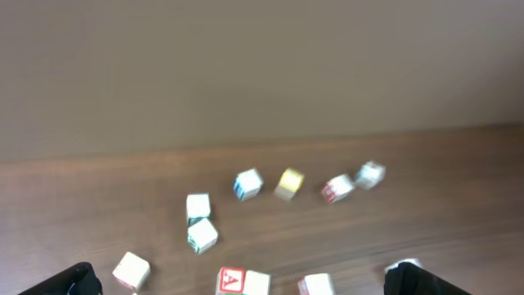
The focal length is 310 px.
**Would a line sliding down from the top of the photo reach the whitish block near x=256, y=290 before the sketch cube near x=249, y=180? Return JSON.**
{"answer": "no"}

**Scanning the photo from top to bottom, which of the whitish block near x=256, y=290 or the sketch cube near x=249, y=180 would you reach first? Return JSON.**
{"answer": "the sketch cube"}

